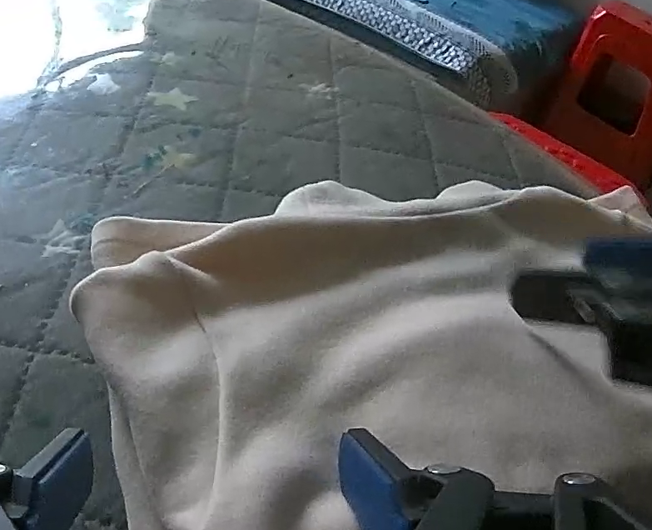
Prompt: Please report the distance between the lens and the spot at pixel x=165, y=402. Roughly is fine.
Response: About 16 centimeters.

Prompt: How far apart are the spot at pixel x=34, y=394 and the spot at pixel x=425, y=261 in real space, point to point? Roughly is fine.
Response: About 15 centimeters.

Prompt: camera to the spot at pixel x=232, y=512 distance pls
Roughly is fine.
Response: About 13 centimeters.

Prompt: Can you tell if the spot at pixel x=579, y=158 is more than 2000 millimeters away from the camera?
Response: No.

